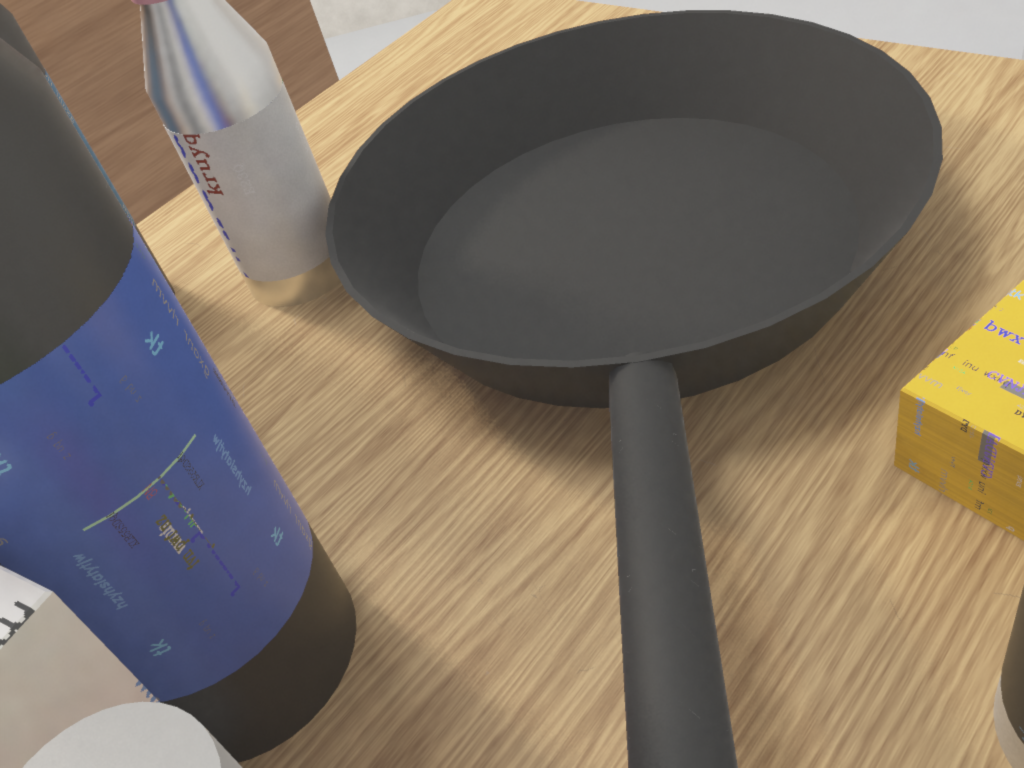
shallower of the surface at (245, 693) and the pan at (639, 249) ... surface at (245, 693)
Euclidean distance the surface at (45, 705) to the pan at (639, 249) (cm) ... 28.7
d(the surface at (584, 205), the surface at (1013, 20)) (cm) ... 215.8
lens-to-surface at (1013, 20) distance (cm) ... 216.8
